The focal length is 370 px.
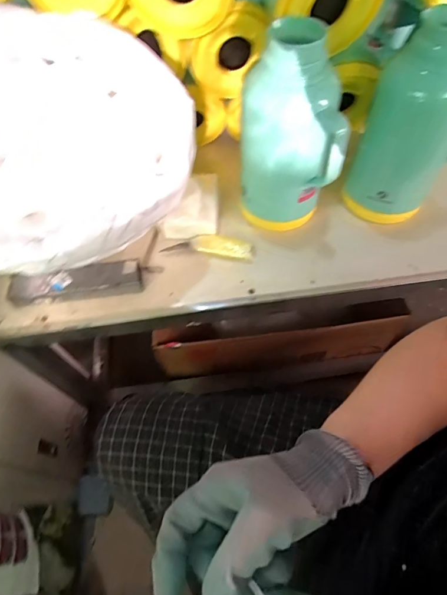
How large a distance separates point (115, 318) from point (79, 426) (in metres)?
0.466

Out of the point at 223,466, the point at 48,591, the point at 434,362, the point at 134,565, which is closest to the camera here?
the point at 223,466

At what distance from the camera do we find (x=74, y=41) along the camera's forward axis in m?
0.492

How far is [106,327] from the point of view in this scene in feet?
1.912

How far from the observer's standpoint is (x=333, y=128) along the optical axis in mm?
476

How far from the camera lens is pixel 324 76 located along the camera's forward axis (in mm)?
449

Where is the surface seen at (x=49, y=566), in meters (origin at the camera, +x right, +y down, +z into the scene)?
(-0.425, 0.659, 0.893)

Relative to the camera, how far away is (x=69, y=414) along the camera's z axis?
843 mm

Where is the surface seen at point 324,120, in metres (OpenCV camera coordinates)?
(0.125, -0.219, 0.466)

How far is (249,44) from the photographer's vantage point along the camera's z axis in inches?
22.11

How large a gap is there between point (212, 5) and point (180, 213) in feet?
0.887

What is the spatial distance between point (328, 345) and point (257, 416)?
490 millimetres

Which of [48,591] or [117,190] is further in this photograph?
[48,591]

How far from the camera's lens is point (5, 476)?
23.20 inches

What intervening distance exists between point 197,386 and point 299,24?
0.772 metres

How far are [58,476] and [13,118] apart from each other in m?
0.655

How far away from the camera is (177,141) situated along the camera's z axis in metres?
0.495

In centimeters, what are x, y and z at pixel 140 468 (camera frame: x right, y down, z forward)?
(-9.1, 18.8, 40.3)

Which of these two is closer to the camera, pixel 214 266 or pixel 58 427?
pixel 214 266

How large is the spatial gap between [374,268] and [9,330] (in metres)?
0.573

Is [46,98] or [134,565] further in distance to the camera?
[134,565]

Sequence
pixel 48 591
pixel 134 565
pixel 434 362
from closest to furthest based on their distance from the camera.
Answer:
pixel 434 362
pixel 134 565
pixel 48 591

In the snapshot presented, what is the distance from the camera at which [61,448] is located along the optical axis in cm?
78.7
